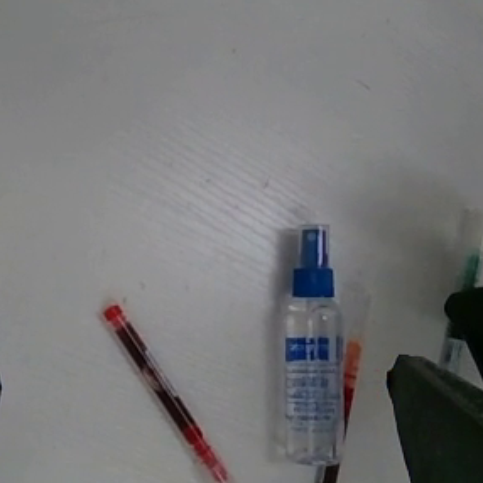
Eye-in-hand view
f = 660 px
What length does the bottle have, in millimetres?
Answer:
131 millimetres
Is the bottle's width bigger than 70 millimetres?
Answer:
no
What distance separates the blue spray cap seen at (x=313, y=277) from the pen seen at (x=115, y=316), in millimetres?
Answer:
108 millimetres
